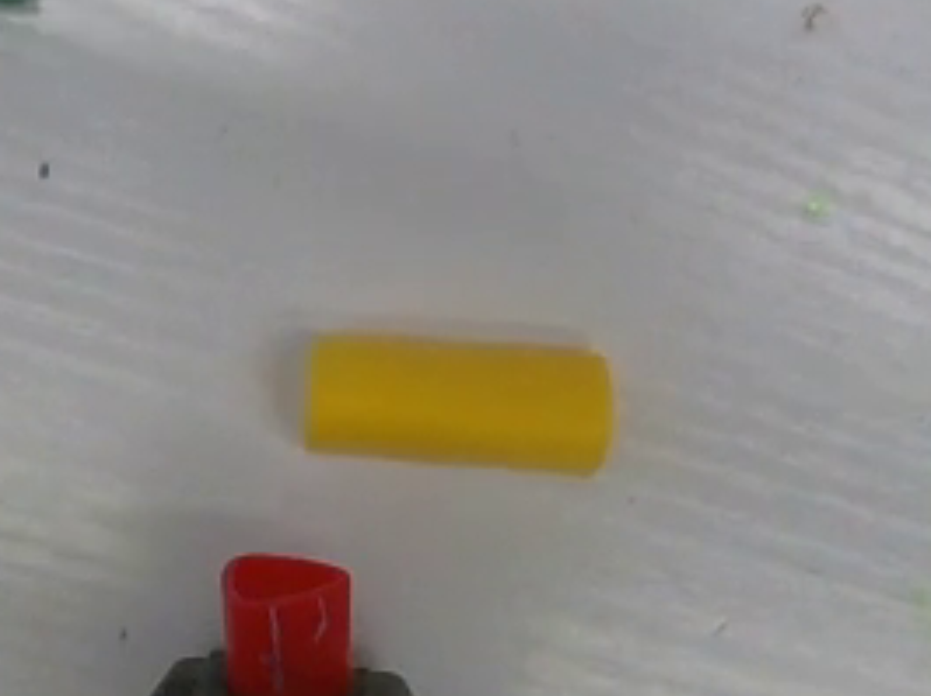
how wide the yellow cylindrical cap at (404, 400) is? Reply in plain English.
From the image, the width of the yellow cylindrical cap at (404, 400) is estimated at 1.2 centimeters.
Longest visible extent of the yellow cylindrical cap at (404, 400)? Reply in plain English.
The longest visible dimension of the yellow cylindrical cap at (404, 400) is 3.0 centimeters.
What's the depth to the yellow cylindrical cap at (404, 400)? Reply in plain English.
The image puts the yellow cylindrical cap at (404, 400) at a depth of 13.5 centimeters.
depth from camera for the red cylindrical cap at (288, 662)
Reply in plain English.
In camera coordinates, the red cylindrical cap at (288, 662) has a depth of 13.7 centimeters.
